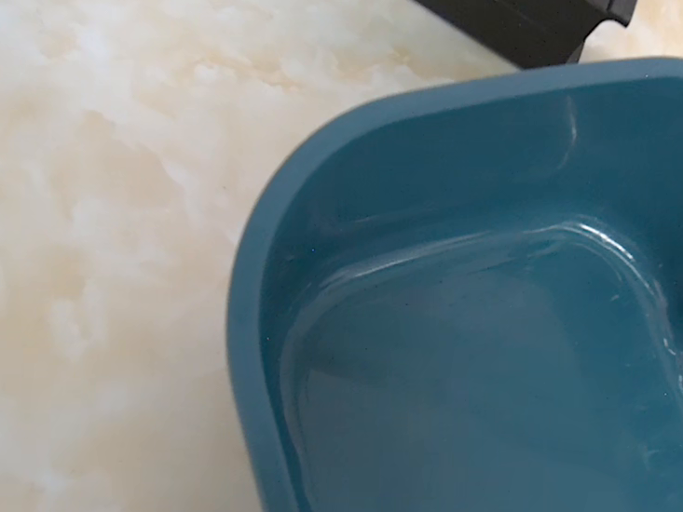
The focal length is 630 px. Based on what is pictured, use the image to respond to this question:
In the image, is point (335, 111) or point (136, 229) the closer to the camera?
point (136, 229)

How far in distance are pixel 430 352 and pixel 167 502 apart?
0.08 m

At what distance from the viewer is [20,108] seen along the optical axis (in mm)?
187

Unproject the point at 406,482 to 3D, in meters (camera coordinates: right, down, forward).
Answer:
(0.019, 0.061, 0.171)

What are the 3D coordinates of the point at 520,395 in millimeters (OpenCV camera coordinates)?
(56, 41, 186)

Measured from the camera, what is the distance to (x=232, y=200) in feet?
0.63

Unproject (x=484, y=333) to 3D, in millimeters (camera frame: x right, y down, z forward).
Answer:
(45, 23, 190)

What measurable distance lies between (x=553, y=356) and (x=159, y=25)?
0.499 ft

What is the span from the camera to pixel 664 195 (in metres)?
0.18

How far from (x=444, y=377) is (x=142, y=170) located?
10.3 centimetres

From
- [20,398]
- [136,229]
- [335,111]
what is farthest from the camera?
[335,111]

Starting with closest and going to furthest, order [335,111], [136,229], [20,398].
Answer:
[20,398], [136,229], [335,111]

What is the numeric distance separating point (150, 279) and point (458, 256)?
9.0cm

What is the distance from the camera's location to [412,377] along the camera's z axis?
0.596ft

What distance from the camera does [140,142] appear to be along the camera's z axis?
0.19m

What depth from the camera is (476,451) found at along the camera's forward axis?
0.18 m

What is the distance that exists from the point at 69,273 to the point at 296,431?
71 mm

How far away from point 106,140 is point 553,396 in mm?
148

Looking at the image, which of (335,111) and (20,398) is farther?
(335,111)

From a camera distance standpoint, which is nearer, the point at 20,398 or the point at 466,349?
the point at 20,398

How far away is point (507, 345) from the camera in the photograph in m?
0.19

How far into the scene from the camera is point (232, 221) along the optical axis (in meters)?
0.19

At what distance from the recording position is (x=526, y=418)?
0.602 ft
